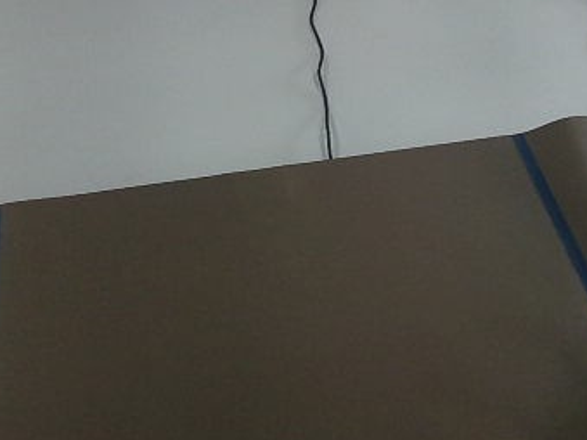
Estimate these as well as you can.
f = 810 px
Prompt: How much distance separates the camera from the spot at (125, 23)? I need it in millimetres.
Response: The depth is 901 mm.

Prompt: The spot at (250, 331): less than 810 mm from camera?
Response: Yes.

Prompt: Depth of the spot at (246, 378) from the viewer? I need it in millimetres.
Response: Close to 519 mm.

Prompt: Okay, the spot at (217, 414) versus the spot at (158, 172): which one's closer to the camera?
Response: The spot at (217, 414) sits closer.

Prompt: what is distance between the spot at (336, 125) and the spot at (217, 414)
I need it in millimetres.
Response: About 370 mm, straight-line.

